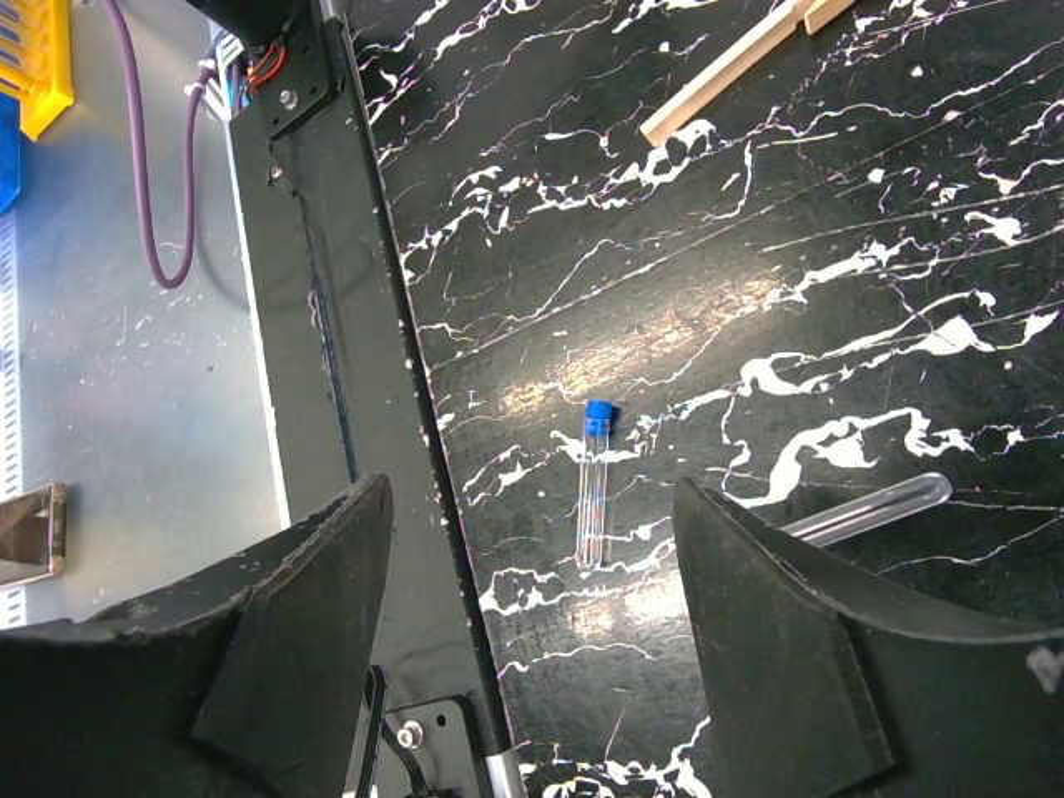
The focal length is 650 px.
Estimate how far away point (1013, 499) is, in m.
0.247
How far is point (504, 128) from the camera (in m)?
0.393
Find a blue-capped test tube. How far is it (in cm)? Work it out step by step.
Position in the image: (600, 411)
Opposite edges: (588, 568), (598, 402)
Apparent span = √((598 - 588)² + (568 - 402)²) = 166 px
Actual span ≈ 8.3 cm
Distance = focal length × actual span / apparent span = 650 × 8.3 / 166 = 32.5 cm
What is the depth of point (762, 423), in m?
0.296
